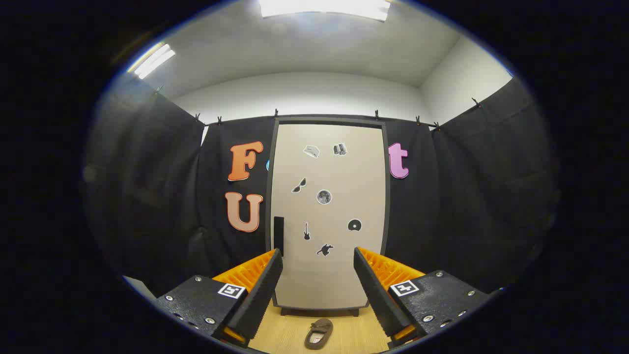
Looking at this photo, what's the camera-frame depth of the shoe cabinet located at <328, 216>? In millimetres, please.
About 452 millimetres
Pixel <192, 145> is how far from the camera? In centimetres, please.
About 96.0 centimetres
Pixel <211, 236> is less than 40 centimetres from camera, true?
No
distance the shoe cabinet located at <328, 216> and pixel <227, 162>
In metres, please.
About 0.958 metres
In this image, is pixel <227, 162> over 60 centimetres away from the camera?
Yes
